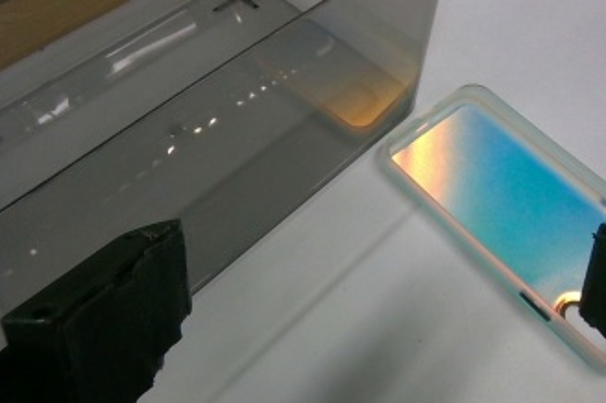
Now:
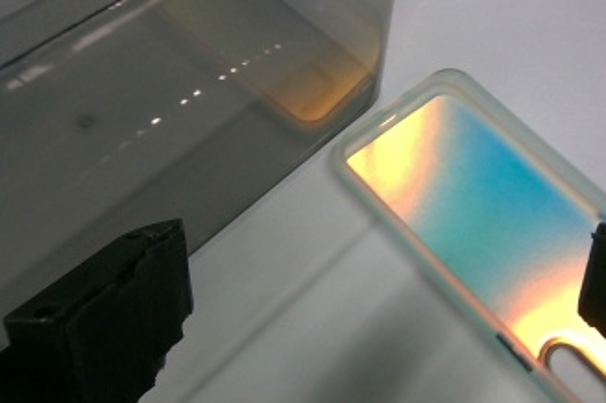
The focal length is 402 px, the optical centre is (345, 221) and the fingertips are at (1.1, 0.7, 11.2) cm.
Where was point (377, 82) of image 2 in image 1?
[413, 96]
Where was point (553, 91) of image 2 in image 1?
[559, 100]
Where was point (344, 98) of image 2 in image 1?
[386, 109]
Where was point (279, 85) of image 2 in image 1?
[333, 99]
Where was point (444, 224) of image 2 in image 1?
[472, 208]
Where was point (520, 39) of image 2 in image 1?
[530, 59]
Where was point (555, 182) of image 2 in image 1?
[563, 173]
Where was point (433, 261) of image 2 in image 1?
[466, 236]
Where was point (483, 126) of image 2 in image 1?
[501, 130]
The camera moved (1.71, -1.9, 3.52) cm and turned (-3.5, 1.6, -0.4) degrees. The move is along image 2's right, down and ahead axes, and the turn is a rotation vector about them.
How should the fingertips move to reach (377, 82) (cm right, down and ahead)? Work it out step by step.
Same point in image 1: (413, 96)
Lens distortion: small
Without the rotation = (413, 96) rotated by (3.5, -1.6, 0.4) degrees = (404, 70)
Parallax in x = 404 - 377 = 27 px
Pixels from centre = 404 - 345 = 59 px
Depth = (focal length * move right - pixels from centre * move ahead) / parallax = (402 * 1.71 - 59 * 3.52) / 27 = (687.42 - 207.68) / 27 = 479.74 / 27 = 17.8 cm
Right of the camera = (x - centre x) * depth / focal length = (377 - 345) * 17.8 / 402 = 1.4 cm
Down from the camera = (y - centre y) * depth / focal length = (82 - 221) * 17.8 / 402 = -6.2 cm
Offset = (right, down, depth) - fingertips = (1.4, -6.2, 17.8) - (1.1, 0.7, 11.2) = (0.3, -6.9, 6.6) cm
Between the fingers? no
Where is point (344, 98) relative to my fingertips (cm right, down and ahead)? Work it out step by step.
Same point in image 1: (386, 109)
Lens distortion: small
Without the rotation = (386, 109) rotated by (3.5, -1.6, 0.4) degrees = (376, 83)
Parallax in x = 376 - 344 = 32 px
Pixels from centre = 376 - 345 = 31 px
Depth = (focal length * move right - pixels from centre * move ahead) / parallax = (402 * 1.71 - 31 * 3.52) / 32 = (687.42 - 109.12) / 32 = 578.3 / 32 = 18.1 cm
Right of the camera = (x - centre x) * depth / focal length = (344 - 345) * 18.1 / 402 = 0.0 cm
Down from the camera = (y - centre y) * depth / focal length = (98 - 221) * 18.1 / 402 = -5.5 cm
Offset = (right, down, depth) - fingertips = (0.0, -5.5, 18.1) - (1.1, 0.7, 11.2) = (-1.1, -6.2, 6.9) cm
Between the fingers? no
